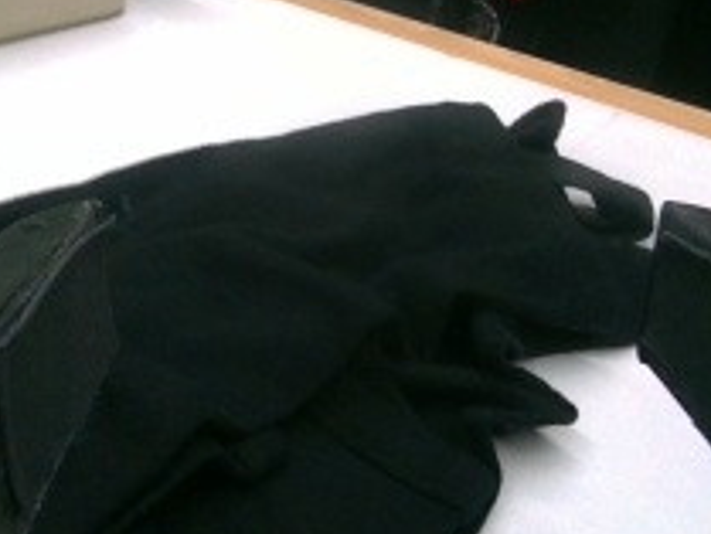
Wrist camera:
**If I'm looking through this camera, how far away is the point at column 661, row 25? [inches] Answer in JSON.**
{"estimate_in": 61.6}

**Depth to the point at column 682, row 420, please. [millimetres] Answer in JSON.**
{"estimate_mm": 243}

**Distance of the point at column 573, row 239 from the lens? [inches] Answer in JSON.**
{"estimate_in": 10.6}

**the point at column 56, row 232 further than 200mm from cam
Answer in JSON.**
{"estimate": false}

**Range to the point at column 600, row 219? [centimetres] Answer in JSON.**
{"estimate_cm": 32.4}

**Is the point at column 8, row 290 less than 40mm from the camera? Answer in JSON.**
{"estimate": false}

